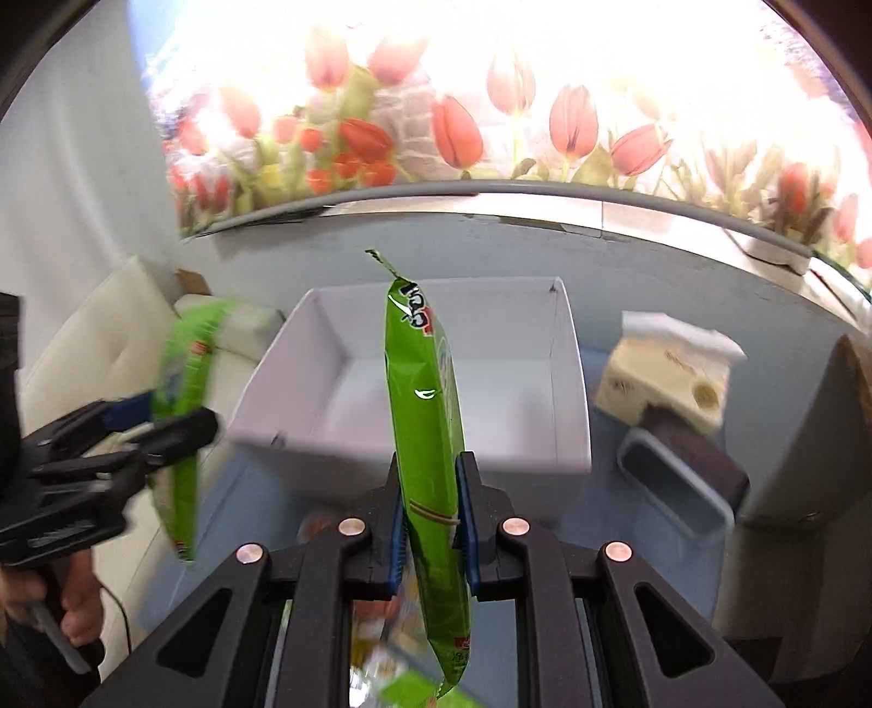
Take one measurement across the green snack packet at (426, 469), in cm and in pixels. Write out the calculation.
True span ~ 1.4 cm
Edge pixels: (398, 474), (454, 466)
Span in pixels = sqrt((454 - 398)**2 + (474 - 466)**2) = 57 px
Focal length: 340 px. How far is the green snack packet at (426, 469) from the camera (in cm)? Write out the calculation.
Distance from the camera = focal length * true span / span in pixels = 340 * 1.4 / 57 = 8.4 cm
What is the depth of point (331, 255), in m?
0.61
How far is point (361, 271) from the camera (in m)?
0.61
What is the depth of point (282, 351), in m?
0.33
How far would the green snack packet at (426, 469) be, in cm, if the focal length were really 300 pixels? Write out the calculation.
Distance from the camera = focal length * true span / span in pixels = 300 * 1.4 / 57 = 7.4 cm
